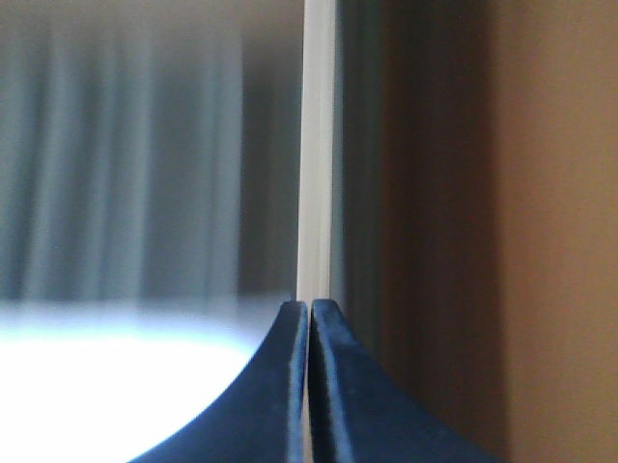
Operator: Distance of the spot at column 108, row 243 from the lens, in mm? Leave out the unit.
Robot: 934
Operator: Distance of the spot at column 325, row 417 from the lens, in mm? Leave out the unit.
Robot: 75
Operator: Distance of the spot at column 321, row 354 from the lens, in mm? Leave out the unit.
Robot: 92
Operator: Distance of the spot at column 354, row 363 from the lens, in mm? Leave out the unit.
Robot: 87
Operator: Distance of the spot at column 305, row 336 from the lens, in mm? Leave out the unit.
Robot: 99
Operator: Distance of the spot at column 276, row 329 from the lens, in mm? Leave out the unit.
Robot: 99
